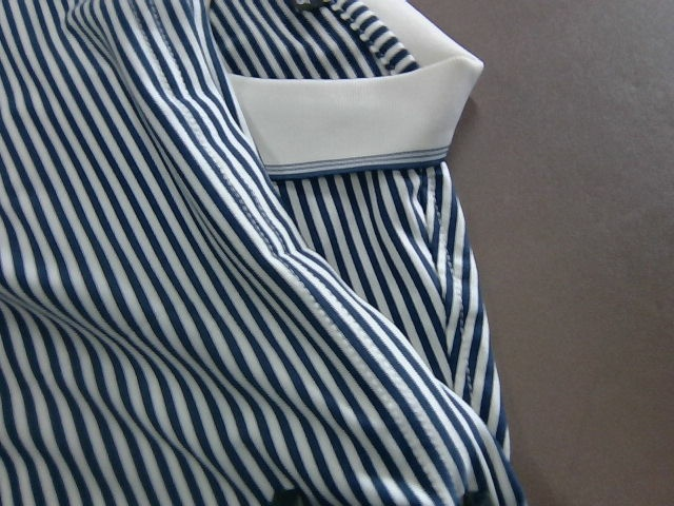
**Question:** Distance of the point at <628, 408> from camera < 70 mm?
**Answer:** no

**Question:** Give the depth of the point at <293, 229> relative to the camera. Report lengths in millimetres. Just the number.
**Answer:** 169

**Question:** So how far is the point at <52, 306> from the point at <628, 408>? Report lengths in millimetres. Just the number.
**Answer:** 194

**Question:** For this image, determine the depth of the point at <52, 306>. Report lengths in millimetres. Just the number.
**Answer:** 160

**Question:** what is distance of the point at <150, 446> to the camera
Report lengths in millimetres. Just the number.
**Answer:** 153

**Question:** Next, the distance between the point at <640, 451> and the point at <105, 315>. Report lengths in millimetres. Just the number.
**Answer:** 179

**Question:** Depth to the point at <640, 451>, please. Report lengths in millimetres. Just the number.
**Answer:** 157

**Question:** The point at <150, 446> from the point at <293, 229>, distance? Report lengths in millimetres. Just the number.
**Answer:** 83

